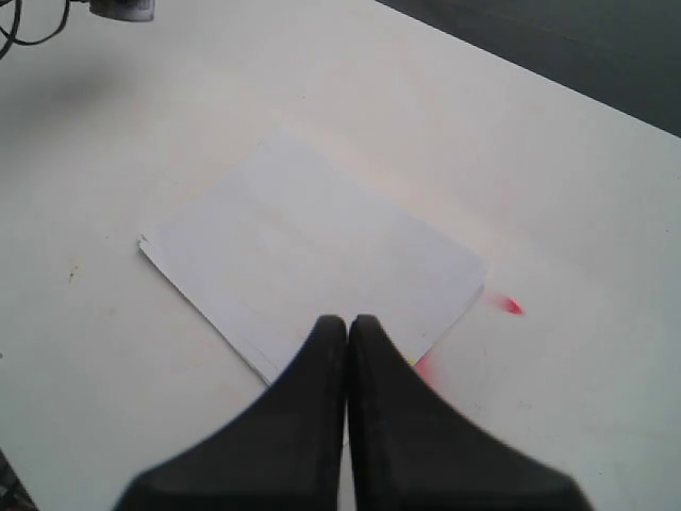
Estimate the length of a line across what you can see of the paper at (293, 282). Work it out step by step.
Physical size ≈ 22.6 cm
Opposite edges: (230, 343), (383, 199)
Size in the image = √((383 - 230)² + (343 - 199)²) = 210 px
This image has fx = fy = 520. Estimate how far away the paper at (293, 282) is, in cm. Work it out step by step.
Distance = focal length · physical size / size in the image = 520 · 22.6 / 210 = 56.0 cm
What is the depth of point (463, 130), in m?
0.639
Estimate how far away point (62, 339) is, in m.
0.534
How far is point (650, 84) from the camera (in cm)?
85.7
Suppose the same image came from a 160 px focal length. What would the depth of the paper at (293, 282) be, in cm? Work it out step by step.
Distance = focal length · physical size / size in the image = 160 · 22.6 / 210 = 17.2 cm
